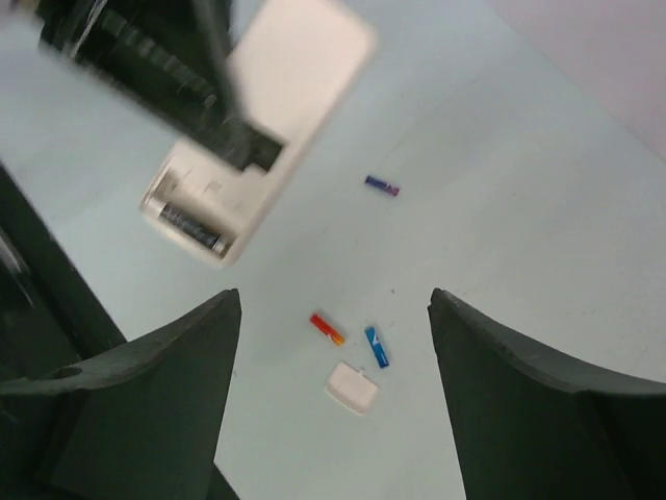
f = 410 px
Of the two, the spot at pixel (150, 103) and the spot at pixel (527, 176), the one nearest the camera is the spot at pixel (150, 103).
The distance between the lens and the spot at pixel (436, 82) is 571 mm.
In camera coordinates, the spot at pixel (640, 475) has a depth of 51 mm.
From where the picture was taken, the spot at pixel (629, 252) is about 515 mm away.
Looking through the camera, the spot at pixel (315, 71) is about 181 mm away.
